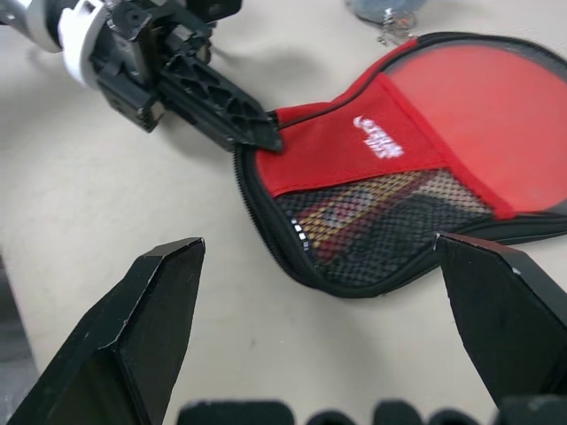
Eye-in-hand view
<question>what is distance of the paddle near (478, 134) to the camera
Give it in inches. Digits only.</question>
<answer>8.5</answer>
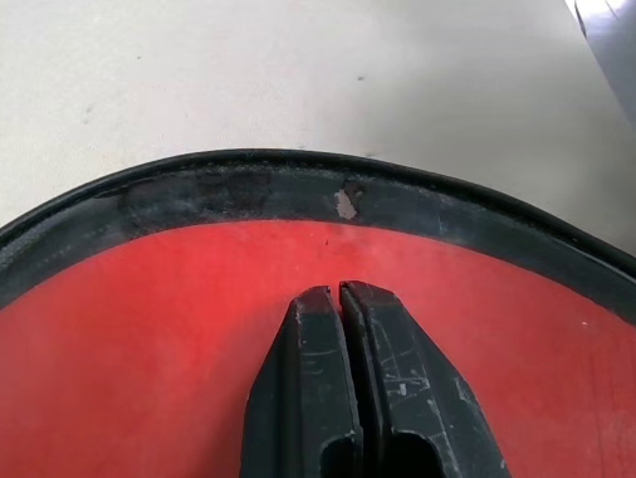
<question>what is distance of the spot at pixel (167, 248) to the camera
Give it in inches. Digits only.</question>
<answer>4.5</answer>
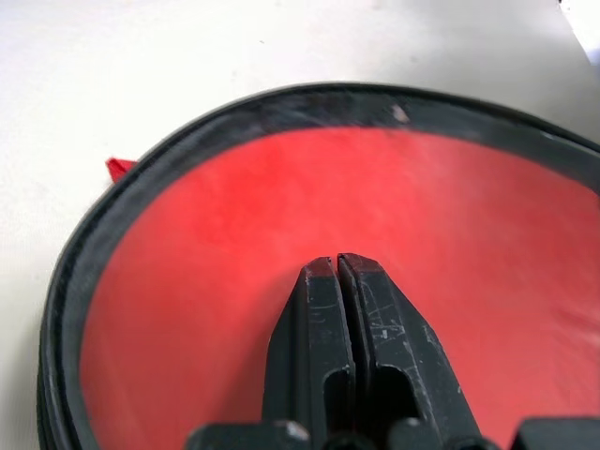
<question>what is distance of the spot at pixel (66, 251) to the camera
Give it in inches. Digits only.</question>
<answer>3.9</answer>
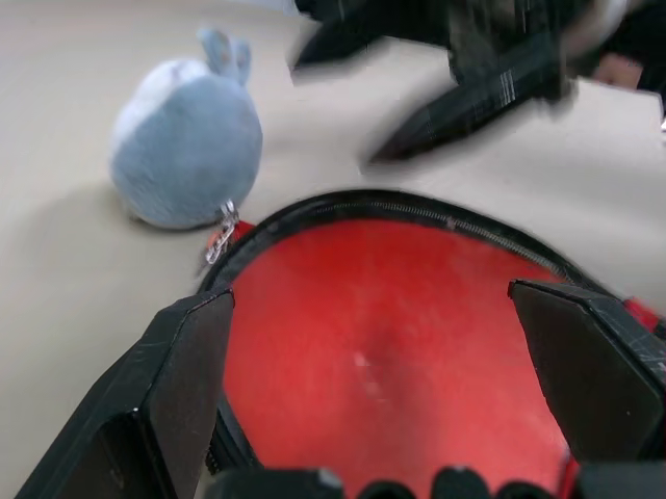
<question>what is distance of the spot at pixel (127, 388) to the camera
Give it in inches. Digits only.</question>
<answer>2.4</answer>
